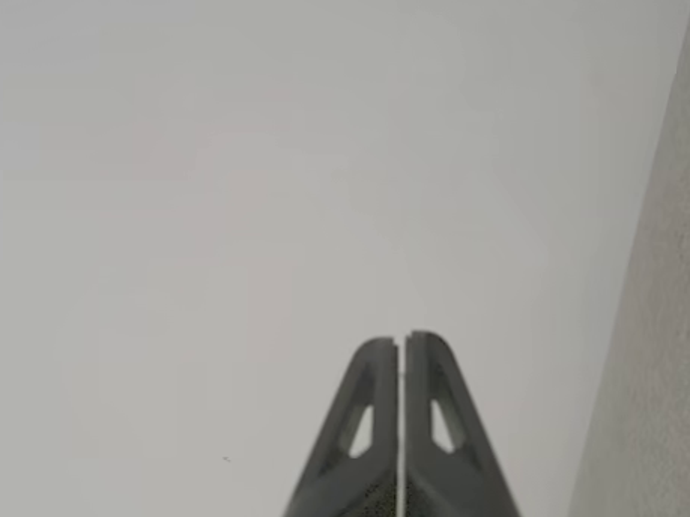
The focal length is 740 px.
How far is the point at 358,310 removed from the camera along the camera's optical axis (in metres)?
0.659

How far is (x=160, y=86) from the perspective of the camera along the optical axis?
1.845 ft

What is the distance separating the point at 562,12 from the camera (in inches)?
21.34

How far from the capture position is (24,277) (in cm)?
63.1

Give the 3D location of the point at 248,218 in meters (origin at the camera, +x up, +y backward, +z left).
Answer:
(0.033, -0.610, 0.078)

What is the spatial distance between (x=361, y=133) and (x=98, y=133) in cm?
20.1

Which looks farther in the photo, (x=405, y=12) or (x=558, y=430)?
(x=558, y=430)

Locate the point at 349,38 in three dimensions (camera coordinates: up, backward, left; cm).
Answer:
(16.4, -55.0, -0.3)

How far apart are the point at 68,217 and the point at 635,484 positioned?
1.499 feet

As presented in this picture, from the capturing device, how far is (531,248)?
633mm

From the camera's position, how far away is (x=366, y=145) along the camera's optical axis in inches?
23.13

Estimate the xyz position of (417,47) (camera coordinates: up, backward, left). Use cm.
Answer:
(15.9, -55.4, -5.4)

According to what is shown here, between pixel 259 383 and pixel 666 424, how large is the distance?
0.405 m

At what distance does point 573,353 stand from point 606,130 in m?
0.218

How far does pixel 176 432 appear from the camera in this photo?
71.3cm

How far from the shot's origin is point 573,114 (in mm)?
580

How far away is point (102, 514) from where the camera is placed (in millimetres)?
757

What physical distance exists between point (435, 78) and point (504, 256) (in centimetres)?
16.5

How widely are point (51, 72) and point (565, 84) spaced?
1.269 ft
